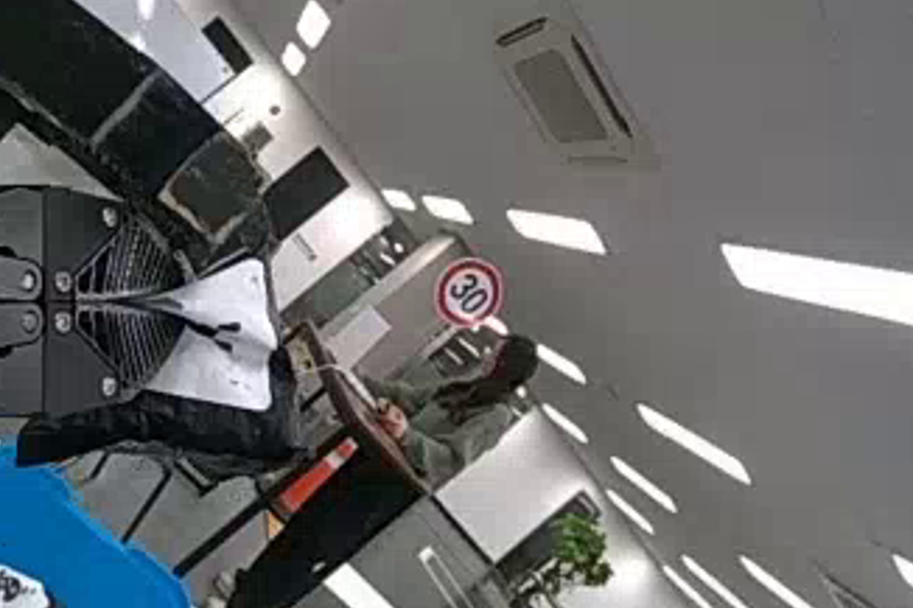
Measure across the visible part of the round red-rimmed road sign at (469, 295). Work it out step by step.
Actual size: about 46.2 cm
Endpoints: (469, 259), (469, 326)
Size in the image = 326 - 259 = 67 px
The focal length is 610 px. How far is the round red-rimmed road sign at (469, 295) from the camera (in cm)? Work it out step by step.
Distance from the camera = focal length * actual size / size in the image = 610 * 46.2 / 67 = 420.6 cm
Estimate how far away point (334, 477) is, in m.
2.274
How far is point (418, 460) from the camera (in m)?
2.237
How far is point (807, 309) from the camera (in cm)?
277.2
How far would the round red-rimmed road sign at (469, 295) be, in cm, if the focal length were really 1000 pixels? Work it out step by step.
Distance from the camera = focal length * actual size / size in the image = 1000 * 46.2 / 67 = 689.6 cm
